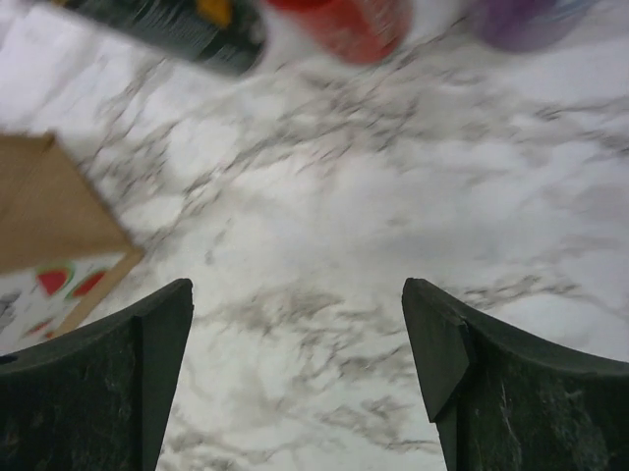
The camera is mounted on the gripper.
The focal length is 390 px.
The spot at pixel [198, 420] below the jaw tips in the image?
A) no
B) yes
B) yes
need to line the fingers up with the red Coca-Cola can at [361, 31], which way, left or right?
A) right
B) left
A) right
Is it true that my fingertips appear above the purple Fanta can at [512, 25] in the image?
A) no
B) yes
A) no
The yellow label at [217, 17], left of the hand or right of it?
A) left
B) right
A) left
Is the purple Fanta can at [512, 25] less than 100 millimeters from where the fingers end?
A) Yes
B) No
B) No
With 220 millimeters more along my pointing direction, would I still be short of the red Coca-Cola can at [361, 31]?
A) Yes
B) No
B) No
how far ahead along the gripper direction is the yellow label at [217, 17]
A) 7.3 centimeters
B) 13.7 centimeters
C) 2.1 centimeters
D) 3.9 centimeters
B) 13.7 centimeters
